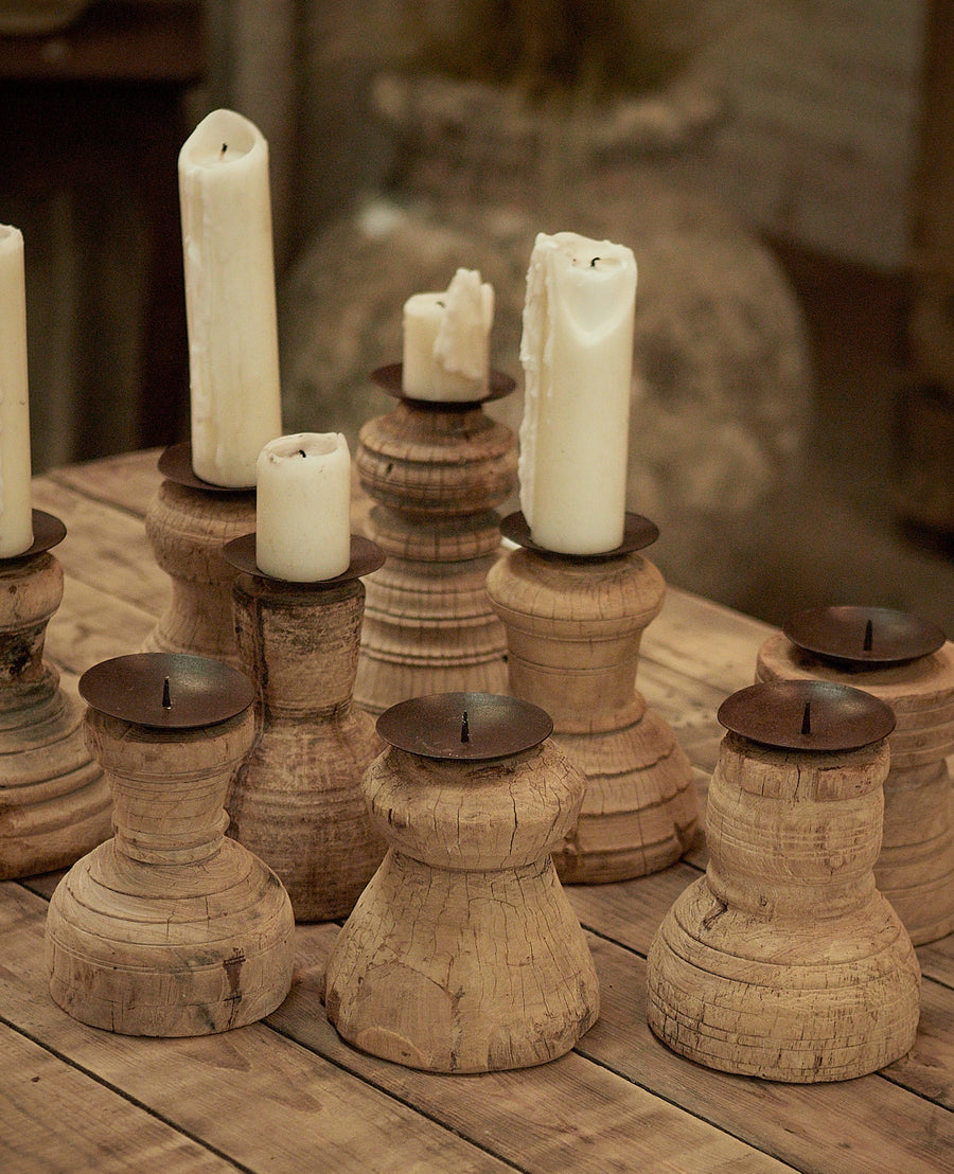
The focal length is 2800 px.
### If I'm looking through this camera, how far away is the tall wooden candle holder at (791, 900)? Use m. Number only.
1.46

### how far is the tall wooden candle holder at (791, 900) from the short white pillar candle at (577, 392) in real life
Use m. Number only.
0.33

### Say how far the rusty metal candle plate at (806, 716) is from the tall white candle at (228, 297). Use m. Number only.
0.45

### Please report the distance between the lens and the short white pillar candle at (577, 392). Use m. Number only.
1.60

